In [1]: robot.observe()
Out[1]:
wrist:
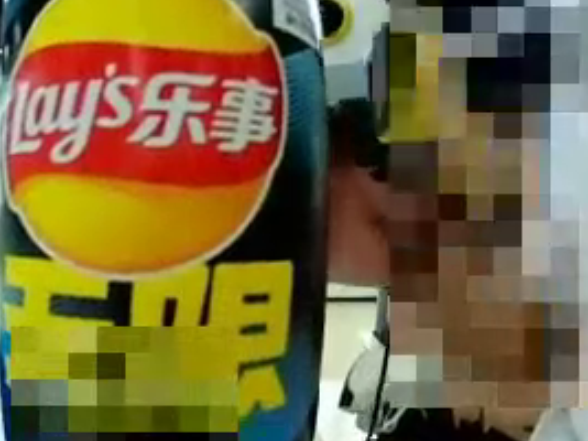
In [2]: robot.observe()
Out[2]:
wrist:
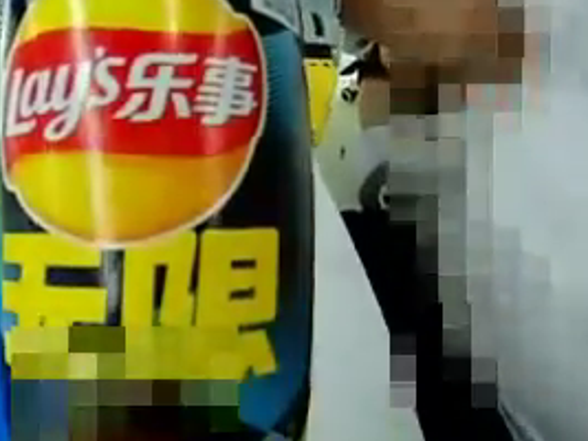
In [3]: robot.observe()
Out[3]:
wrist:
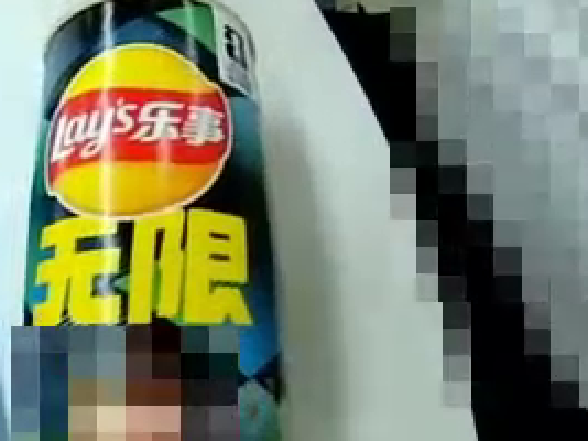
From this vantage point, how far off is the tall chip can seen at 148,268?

8.2 centimeters

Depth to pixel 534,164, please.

19.6 centimeters

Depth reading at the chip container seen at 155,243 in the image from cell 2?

6.5 centimeters

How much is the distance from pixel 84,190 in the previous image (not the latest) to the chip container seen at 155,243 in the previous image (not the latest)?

1.3 centimeters

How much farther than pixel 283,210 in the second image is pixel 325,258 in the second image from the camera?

19.3 centimeters

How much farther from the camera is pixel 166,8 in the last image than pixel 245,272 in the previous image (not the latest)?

3.2 centimeters

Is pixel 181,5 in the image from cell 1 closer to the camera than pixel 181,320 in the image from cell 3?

Yes

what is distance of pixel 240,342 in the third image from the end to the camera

6.1 centimeters

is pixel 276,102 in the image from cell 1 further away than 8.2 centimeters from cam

No

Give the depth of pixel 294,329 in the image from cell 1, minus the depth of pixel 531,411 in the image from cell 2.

-16.3 centimeters

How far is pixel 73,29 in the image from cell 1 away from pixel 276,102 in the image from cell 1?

3.0 centimeters

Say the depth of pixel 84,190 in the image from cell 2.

6.2 centimeters

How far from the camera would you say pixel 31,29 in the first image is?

5.6 centimeters

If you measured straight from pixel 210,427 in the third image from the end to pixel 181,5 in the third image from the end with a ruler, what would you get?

5.8 centimeters

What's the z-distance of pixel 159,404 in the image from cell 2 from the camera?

6.5 centimeters

